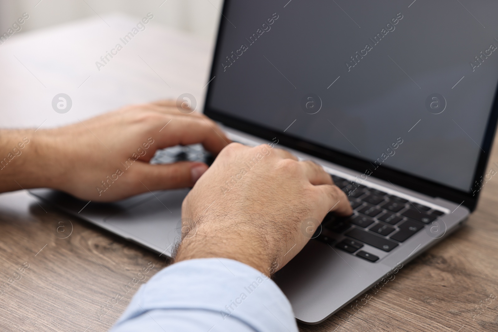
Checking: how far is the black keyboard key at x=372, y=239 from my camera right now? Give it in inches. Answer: 21.1
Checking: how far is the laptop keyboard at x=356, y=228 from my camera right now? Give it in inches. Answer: 21.7
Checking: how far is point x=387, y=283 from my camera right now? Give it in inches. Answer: 20.0
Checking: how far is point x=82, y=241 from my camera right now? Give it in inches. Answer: 21.6
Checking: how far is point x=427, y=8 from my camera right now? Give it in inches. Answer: 22.7
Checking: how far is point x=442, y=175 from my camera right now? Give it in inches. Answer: 23.3
